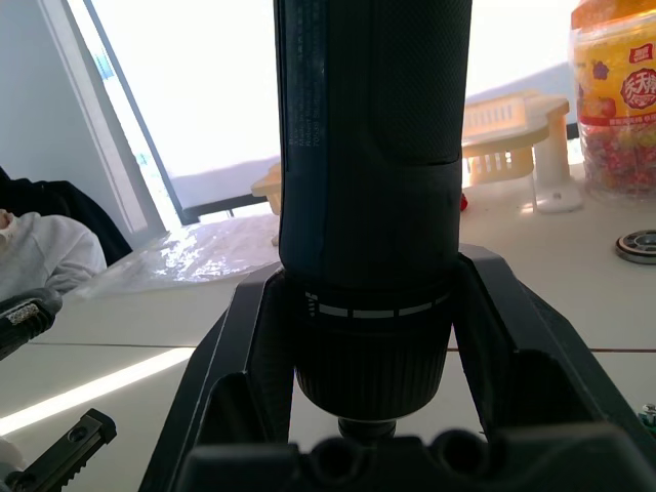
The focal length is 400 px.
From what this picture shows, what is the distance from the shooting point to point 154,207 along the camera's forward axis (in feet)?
3.793

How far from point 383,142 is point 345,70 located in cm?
1.3

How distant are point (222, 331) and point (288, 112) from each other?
0.134 ft

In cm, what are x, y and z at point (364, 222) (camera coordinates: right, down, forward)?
(0.6, -0.5, 7.1)

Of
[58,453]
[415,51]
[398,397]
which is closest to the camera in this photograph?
[415,51]

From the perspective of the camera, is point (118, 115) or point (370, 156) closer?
point (370, 156)

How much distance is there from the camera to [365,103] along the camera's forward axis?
0.066 meters

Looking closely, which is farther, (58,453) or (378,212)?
(58,453)

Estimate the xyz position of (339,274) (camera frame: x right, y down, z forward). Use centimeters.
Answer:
(0.2, 0.5, 7.5)

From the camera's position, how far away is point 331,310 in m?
0.078

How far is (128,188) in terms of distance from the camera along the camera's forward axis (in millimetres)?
1122

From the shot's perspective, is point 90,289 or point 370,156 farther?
point 90,289

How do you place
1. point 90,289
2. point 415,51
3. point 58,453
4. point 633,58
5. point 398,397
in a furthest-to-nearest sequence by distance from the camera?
1. point 90,289
2. point 633,58
3. point 58,453
4. point 398,397
5. point 415,51

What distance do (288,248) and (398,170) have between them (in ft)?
0.088

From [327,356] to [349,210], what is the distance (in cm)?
3.2

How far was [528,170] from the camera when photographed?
1.389ft

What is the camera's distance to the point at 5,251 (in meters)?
0.798

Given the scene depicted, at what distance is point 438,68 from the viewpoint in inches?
2.63

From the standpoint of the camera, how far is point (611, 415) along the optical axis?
0.060 meters

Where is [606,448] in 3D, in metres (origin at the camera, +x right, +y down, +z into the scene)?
(0.037, 0.027, 0.054)

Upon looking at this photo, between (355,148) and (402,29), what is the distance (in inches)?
0.78

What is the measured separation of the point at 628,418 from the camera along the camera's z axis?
6.0 cm
